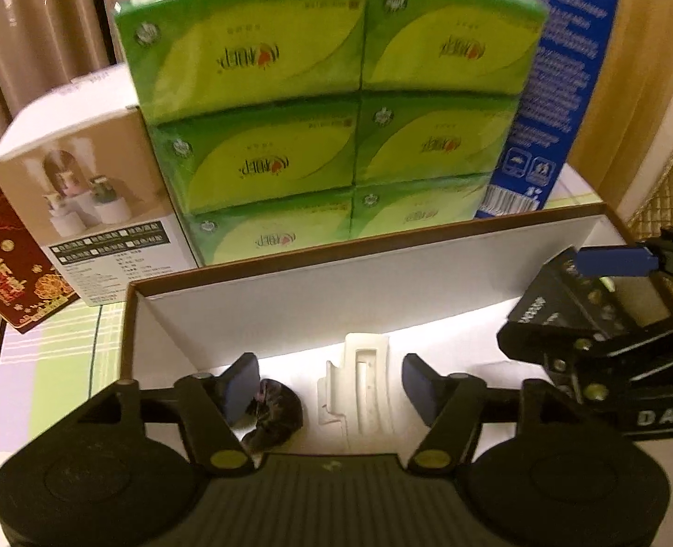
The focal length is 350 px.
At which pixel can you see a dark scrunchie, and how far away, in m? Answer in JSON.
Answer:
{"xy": [275, 410], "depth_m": 0.203}

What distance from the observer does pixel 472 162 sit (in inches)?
10.10

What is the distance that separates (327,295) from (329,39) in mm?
145

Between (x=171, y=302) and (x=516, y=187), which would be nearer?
(x=171, y=302)

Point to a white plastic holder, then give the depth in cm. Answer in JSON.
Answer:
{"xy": [362, 389], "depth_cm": 23.0}

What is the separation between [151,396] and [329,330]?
16.2cm

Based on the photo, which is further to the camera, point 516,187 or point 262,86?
point 516,187

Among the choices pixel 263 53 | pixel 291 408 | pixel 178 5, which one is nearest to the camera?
pixel 178 5

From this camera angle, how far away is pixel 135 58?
13.0cm

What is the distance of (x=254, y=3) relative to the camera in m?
0.13

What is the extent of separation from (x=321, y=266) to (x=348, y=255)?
1.5cm

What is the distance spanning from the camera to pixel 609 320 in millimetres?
185

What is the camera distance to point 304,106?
0.617 ft

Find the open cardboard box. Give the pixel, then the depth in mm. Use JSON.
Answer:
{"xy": [292, 282], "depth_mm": 187}

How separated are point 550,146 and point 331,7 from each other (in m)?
0.22

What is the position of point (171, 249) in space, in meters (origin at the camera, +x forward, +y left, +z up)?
(0.245, 0.126, 0.019)

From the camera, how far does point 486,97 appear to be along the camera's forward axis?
0.21 metres

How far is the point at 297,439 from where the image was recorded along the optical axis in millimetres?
211

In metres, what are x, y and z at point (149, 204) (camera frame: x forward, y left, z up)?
(0.208, 0.126, 0.047)

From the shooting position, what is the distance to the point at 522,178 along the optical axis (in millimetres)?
289
